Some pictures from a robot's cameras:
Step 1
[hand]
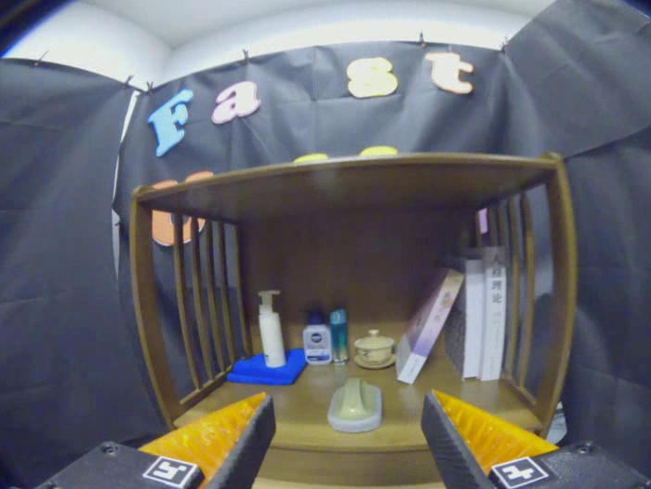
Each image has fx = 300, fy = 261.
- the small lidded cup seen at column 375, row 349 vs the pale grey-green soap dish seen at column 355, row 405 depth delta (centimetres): 19.8
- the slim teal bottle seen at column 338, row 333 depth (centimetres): 61.1
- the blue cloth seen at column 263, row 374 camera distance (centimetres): 52.5
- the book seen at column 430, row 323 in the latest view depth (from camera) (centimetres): 46.5
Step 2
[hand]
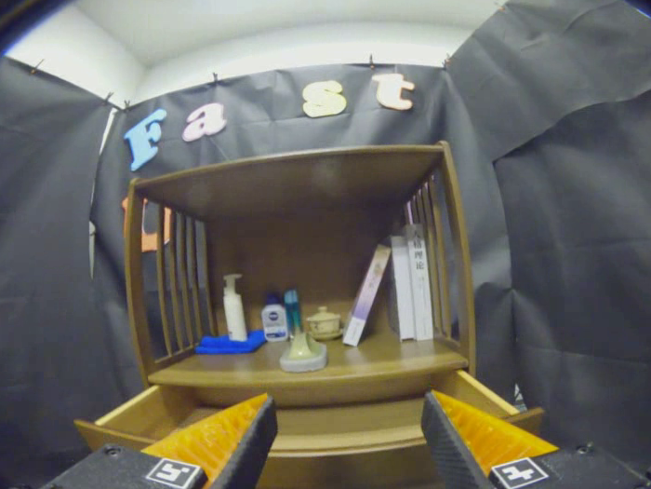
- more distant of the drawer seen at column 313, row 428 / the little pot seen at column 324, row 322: little pot
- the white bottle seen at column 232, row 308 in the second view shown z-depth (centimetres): 68.8
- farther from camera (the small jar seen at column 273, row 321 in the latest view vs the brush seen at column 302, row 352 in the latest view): small jar
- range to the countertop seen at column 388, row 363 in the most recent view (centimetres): 44.5
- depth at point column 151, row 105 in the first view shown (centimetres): 120.4
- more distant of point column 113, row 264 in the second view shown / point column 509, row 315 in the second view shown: point column 113, row 264 in the second view shown
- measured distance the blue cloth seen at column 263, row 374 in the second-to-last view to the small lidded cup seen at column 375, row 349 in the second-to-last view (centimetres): 23.0
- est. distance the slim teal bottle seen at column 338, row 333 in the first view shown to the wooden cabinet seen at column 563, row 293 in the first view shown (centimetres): 45.7
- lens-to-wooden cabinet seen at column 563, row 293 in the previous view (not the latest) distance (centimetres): 26.3
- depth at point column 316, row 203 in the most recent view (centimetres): 73.1
